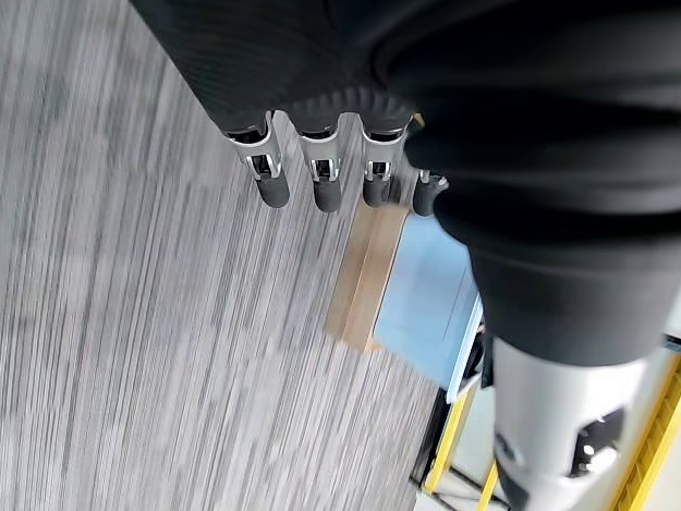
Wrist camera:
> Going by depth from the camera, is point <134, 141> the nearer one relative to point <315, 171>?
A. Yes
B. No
B
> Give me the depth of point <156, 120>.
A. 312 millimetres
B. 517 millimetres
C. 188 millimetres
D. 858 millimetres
B
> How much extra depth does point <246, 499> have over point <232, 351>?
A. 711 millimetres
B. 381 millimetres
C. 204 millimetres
C
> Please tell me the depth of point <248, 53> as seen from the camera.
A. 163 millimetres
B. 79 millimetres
B
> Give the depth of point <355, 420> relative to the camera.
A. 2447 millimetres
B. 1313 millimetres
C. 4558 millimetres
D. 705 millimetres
B
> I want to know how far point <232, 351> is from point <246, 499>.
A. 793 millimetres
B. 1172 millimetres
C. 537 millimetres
C
